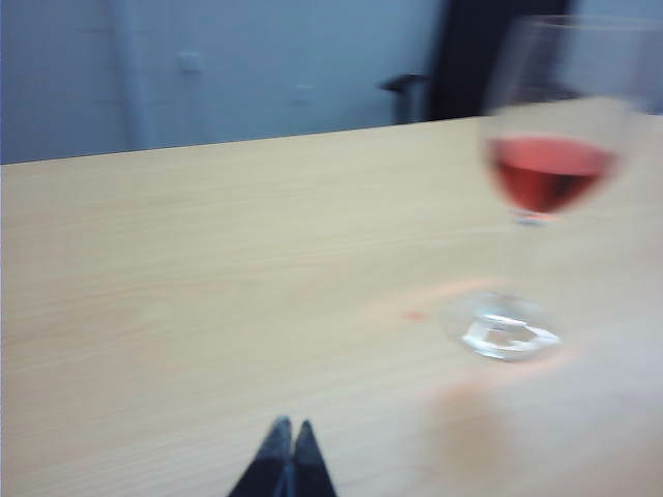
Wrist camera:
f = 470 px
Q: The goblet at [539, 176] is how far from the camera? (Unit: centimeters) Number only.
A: 25.1
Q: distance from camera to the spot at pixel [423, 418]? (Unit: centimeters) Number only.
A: 27.4
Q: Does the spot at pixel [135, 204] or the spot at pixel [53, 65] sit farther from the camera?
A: spot at pixel [53, 65]
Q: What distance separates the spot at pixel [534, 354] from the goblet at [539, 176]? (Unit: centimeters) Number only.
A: 13.2
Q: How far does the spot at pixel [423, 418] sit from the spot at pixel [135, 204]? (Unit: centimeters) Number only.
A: 39.2
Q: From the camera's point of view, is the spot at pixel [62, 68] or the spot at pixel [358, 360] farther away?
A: spot at pixel [62, 68]
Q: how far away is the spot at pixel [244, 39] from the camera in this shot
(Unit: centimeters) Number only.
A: 167.3
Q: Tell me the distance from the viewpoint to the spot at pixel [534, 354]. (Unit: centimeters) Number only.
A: 32.0
